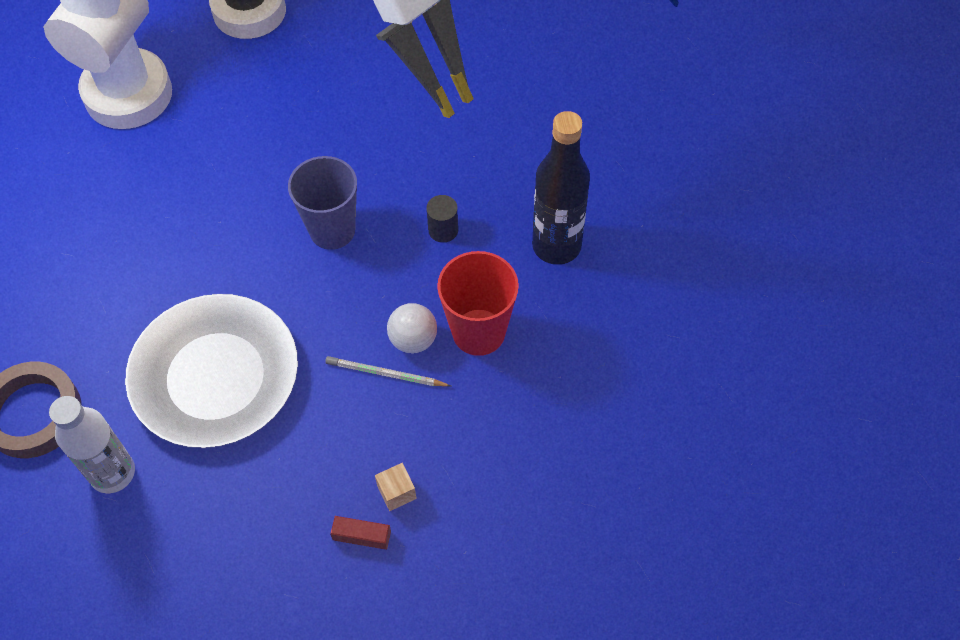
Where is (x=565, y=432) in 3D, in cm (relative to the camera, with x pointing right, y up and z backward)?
(9.4, -12.4, -129.9)

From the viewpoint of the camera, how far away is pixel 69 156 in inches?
58.63

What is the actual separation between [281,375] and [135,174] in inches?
14.07

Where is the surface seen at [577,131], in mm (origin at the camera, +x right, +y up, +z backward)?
(100, 194, -1212)

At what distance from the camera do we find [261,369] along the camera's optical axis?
52.60 inches

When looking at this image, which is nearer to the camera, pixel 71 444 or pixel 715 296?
pixel 71 444

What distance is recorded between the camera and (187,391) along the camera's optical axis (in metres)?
1.323

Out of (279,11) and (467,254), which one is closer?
(467,254)

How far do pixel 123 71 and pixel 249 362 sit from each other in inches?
16.26

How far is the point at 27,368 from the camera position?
131.7 cm

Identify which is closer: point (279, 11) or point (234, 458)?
point (234, 458)

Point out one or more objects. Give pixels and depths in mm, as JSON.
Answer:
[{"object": "block", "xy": [395, 486], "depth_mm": 1236}, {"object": "cup", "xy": [478, 297], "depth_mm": 1352}]

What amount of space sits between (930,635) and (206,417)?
31.37 inches

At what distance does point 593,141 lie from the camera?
149.3 cm

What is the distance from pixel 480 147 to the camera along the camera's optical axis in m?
1.490

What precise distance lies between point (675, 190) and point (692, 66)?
203 mm

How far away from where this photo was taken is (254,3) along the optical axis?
1555 mm

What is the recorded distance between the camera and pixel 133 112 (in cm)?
148.3
